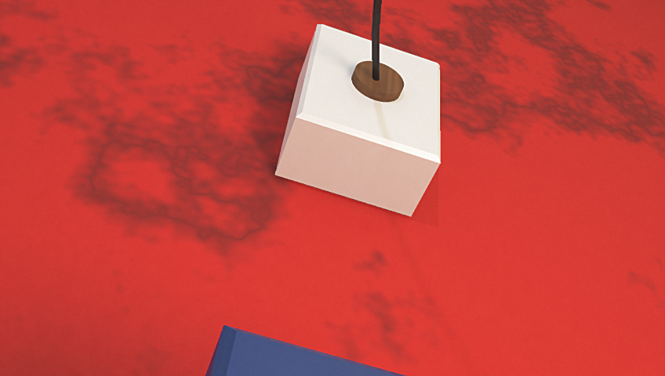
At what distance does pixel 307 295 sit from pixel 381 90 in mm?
101

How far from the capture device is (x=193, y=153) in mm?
342

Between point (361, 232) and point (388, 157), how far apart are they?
35 mm

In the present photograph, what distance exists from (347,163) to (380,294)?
6.0cm

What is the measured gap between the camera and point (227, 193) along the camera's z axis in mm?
330

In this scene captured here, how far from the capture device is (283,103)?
38.8cm

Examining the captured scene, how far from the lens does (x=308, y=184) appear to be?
347 millimetres

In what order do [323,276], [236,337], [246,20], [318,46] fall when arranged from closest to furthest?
[236,337]
[323,276]
[318,46]
[246,20]

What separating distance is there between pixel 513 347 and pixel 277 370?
22.5cm

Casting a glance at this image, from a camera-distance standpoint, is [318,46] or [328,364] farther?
[318,46]

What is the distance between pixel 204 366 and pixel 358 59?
0.169m

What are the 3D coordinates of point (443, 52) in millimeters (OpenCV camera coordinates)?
(68, -83, 475)

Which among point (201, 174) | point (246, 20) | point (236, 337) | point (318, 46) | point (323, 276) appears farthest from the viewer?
point (246, 20)

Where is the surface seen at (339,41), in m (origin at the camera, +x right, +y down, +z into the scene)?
(0.004, -0.071, 0.373)

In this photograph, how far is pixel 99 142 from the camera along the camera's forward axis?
0.328m

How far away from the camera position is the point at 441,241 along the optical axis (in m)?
0.351

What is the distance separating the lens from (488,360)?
0.309 m

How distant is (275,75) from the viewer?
40.3cm

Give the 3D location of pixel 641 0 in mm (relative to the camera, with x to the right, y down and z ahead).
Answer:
(258, -157, 642)

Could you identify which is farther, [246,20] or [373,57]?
[246,20]

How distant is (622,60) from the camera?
0.547 meters

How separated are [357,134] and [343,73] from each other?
0.041 m

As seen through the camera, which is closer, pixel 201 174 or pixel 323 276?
pixel 323 276
